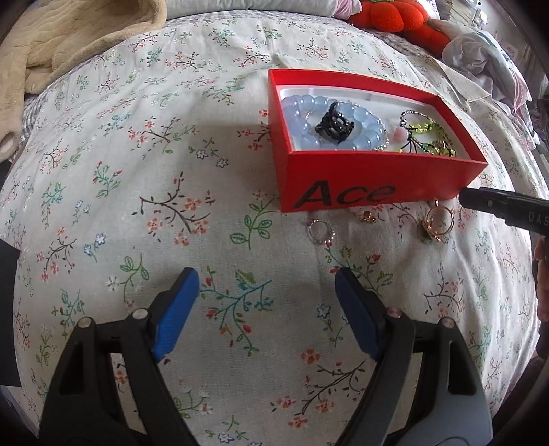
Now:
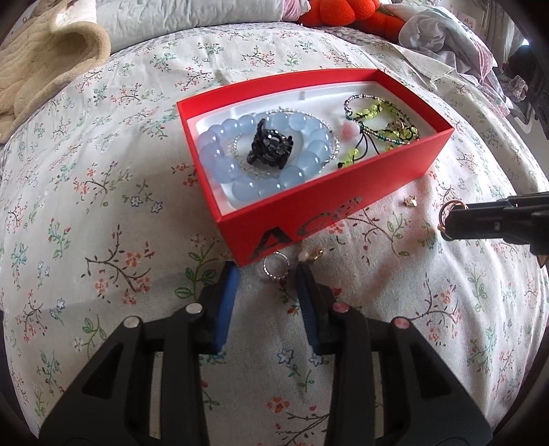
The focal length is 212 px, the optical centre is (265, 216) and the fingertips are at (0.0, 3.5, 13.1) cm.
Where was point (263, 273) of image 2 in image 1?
[313, 234]
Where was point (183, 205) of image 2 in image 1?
[247, 164]
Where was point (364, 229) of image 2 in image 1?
[398, 213]
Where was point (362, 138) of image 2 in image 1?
[408, 143]
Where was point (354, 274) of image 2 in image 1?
[391, 245]
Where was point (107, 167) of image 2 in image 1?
[168, 121]
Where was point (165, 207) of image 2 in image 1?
[231, 164]
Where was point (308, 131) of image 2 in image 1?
[367, 123]
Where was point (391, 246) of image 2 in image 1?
[417, 231]
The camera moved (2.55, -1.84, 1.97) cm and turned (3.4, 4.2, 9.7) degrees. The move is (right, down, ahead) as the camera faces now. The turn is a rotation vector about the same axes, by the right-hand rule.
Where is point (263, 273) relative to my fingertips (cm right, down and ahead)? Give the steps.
Same point in image 1: (313, 234)
Lens distortion: small
Corrected for the turn = (313, 234) rotated by (-3.4, -4.2, -9.7) degrees = (301, 239)
Shift in x = 301 − 263 = 38 px
Pixels from centre = 301 − 265 = 36 px
Depth = (focal length × move right − pixels from centre × move ahead) / shift = (212 × 2.55 − 36 × 1.97) / 38 = (540.6 − 70.92) / 38 = 469.68 / 38 = 12.4 cm
Right of the camera ≈ -0.1 cm
Down from the camera ≈ 3.5 cm
From the fingertips = (right, down, depth) − fingertips = (-0.1, 3.5, 12.4) − (0.0, 3.5, 13.1) = (-0.1, 0.0, -0.7) cm
If I closed now, would that point be between the fingertips? yes
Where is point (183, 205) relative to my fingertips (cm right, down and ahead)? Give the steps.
Same point in image 1: (247, 164)
Lens distortion: too large to triangulate
Depth by eye ≈ 13.7 cm
Right of the camera ≈ -5.6 cm
Down from the camera ≈ -0.8 cm
From the fingertips = (right, down, depth) − fingertips = (-5.6, -0.8, 13.7) − (0.0, 3.5, 13.1) = (-5.6, -4.3, 0.6) cm
If I closed now, would that point be between the fingertips? no
